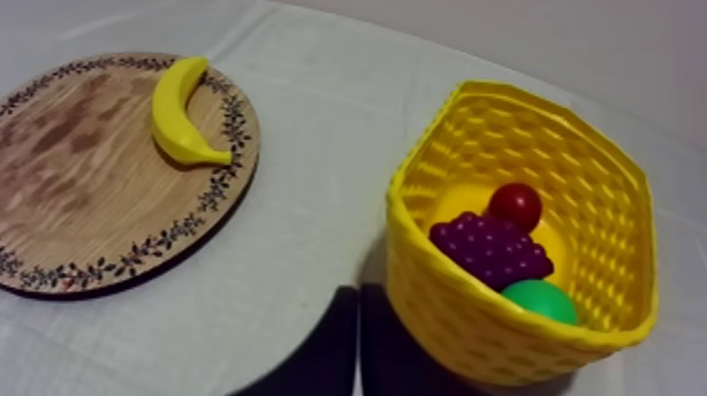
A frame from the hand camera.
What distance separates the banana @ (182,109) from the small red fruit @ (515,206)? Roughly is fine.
291 mm
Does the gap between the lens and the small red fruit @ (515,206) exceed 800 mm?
No
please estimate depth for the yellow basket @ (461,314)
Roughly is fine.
219 mm
